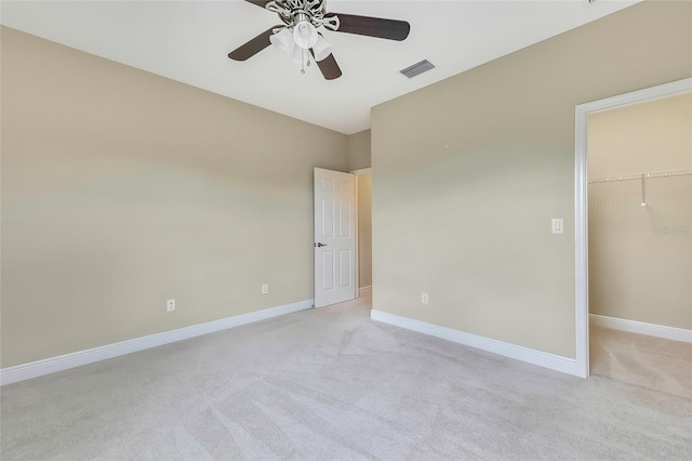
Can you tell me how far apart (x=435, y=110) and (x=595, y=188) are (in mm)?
2192

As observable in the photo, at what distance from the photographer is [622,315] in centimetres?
322

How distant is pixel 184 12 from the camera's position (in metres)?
2.04

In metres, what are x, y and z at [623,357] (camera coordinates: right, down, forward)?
(2.45, 1.12, 2.52)

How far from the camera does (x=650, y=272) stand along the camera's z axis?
3.07m

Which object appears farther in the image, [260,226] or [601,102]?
[260,226]

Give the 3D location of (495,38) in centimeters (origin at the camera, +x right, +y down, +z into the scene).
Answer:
(124, -159, 236)

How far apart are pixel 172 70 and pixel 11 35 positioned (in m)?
1.07

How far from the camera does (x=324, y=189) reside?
4.33 metres

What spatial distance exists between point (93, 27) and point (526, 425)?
4.11 metres

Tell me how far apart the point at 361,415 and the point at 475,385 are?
928 millimetres

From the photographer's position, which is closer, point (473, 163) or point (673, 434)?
point (673, 434)

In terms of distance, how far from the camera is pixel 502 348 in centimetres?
263

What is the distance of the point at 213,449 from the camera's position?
1.52 metres

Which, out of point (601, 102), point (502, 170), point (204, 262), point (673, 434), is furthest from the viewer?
point (204, 262)

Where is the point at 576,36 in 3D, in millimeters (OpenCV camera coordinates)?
(1815, -1526, 2242)

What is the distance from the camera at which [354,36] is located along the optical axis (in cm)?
228

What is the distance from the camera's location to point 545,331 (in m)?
2.40

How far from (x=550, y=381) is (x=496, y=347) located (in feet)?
1.70

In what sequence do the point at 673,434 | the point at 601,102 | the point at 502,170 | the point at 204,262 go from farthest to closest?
the point at 204,262 → the point at 502,170 → the point at 601,102 → the point at 673,434

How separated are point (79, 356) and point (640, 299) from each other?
18.3 ft

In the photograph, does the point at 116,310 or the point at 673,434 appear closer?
the point at 673,434

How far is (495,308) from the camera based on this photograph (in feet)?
8.80
